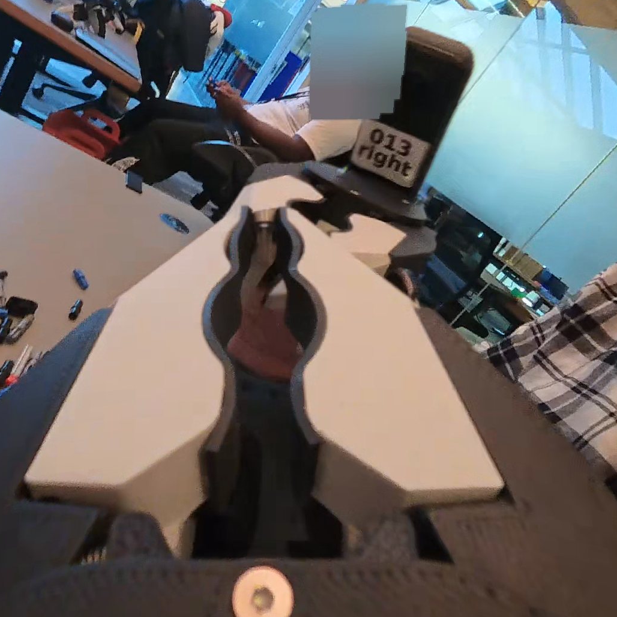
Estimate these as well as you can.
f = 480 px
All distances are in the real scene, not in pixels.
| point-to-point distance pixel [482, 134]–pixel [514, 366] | 3278 mm. |
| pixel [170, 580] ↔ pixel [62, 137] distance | 2022 mm. |
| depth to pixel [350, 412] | 76 mm. |
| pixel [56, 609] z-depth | 49 mm. |
